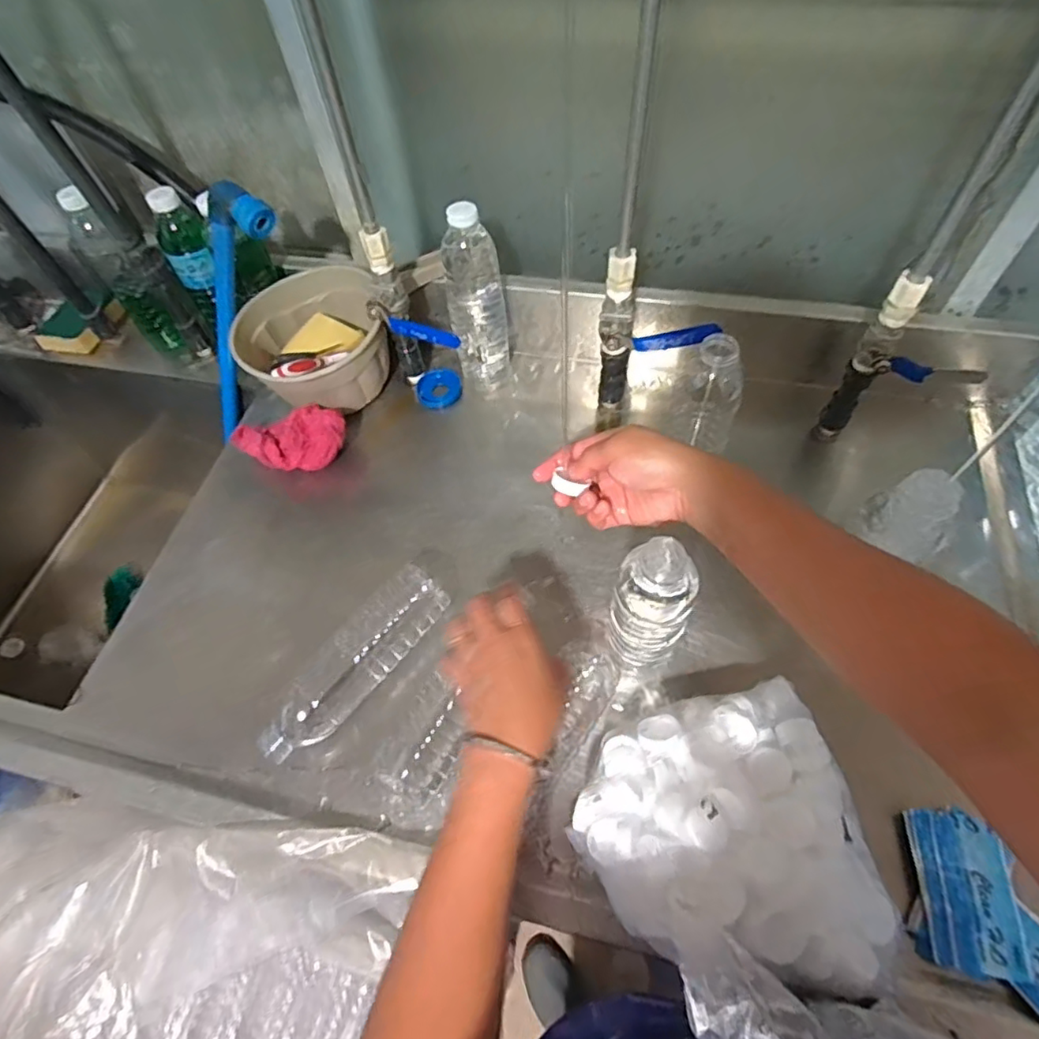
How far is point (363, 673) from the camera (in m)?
0.530
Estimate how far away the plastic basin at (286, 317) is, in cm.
72.3
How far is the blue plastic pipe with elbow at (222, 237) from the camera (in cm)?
68.9
